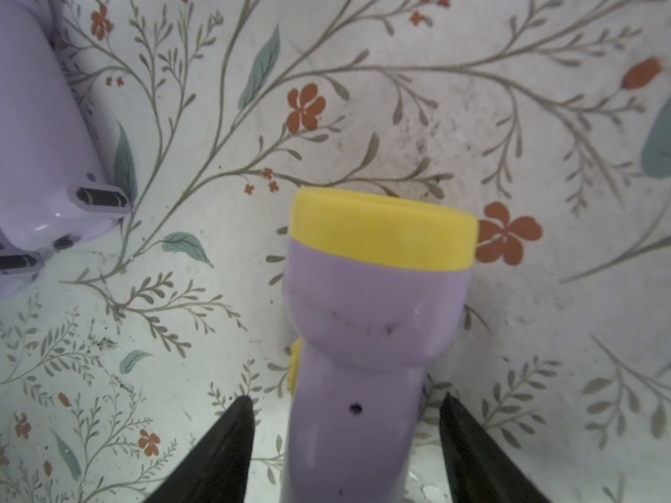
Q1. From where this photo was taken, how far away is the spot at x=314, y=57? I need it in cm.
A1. 10.0 centimeters

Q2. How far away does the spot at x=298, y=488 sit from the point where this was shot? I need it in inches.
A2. 2.9 inches

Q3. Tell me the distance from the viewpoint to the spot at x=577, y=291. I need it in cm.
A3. 8.1 centimeters

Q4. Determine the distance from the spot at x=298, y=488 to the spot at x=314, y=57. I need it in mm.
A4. 121 millimeters

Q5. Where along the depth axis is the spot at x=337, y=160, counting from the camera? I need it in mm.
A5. 101 millimeters

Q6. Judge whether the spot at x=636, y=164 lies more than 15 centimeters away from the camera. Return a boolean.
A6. False

